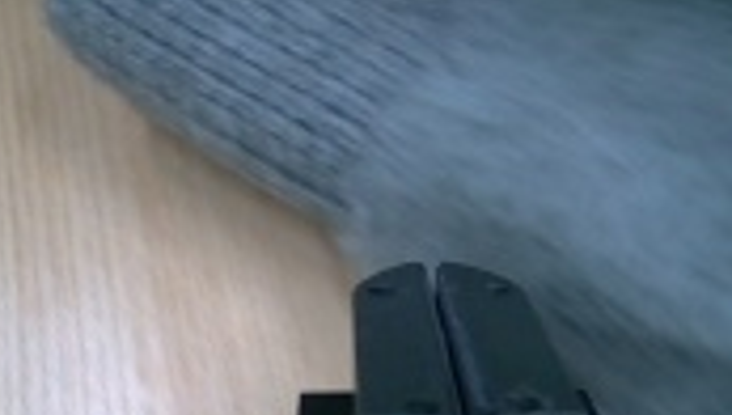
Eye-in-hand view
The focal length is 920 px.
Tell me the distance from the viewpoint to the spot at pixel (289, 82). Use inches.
5.1
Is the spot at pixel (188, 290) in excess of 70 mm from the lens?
yes
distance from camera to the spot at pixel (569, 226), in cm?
10.8
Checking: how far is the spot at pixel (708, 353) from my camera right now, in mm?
98
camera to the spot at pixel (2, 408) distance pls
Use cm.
12.8
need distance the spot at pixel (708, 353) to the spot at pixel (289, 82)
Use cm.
6.6
